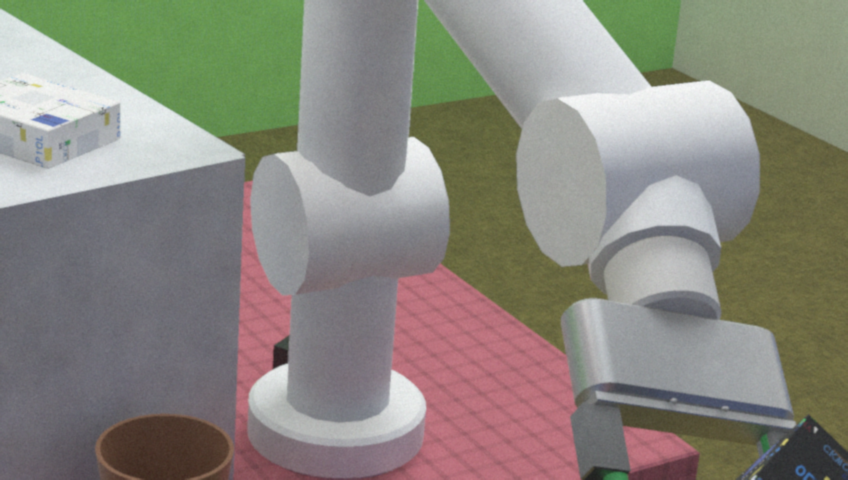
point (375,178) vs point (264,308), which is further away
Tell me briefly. Of point (375,178) and point (264,308), the camera is farther from point (264,308).
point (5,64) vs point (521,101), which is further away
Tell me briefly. Of point (5,64) and point (521,101), the camera is farther from point (5,64).
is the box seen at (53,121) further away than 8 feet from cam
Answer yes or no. No.
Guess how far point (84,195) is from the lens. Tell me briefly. Measured from the camera, point (84,195) is 3.9 feet away.
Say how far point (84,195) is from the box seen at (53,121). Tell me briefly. The box seen at (53,121) lies at a distance from point (84,195) of about 0.2 feet.
